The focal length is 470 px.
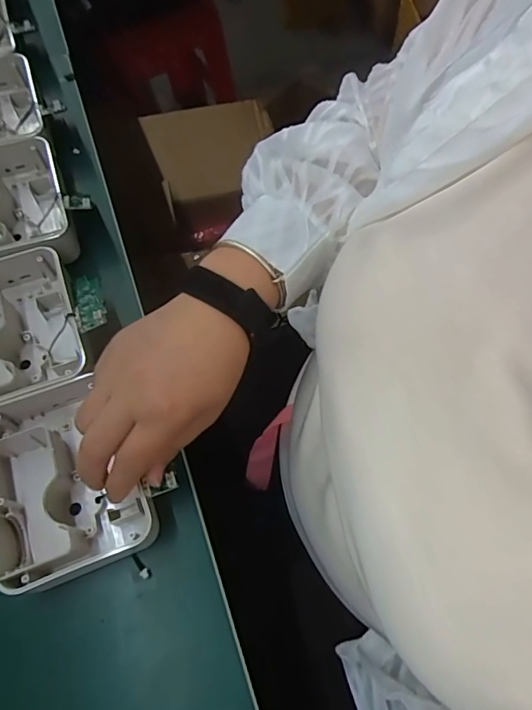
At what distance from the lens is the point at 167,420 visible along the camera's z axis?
279mm

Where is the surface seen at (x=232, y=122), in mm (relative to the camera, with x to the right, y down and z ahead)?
(-69, -486, 976)

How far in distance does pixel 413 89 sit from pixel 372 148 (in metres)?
0.078

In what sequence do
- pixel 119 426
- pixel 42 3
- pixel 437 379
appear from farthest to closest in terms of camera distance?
pixel 42 3
pixel 119 426
pixel 437 379

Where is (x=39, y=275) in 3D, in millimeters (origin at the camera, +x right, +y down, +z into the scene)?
(-201, -71, 419)

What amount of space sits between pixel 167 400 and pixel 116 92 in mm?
1407

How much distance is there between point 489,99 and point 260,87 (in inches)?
62.95

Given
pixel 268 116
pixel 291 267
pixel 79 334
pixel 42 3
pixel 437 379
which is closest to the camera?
pixel 437 379

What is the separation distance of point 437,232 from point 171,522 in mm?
268

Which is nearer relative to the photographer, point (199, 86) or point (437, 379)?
point (437, 379)

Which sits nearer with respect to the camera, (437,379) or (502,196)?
(502,196)

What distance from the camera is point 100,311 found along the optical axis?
1.211 feet

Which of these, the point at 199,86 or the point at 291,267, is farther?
the point at 199,86

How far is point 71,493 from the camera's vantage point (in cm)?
34.9

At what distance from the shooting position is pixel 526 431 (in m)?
0.182

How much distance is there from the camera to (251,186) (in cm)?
36.7

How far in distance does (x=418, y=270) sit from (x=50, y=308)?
12.30 inches

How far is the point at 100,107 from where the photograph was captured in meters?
1.378

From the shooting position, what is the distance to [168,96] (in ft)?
4.872

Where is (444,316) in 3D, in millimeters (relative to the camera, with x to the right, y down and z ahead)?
(82, -18, 216)

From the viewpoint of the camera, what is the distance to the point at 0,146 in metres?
0.440

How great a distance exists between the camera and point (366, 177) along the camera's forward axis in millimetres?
347

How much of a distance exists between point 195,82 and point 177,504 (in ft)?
4.922
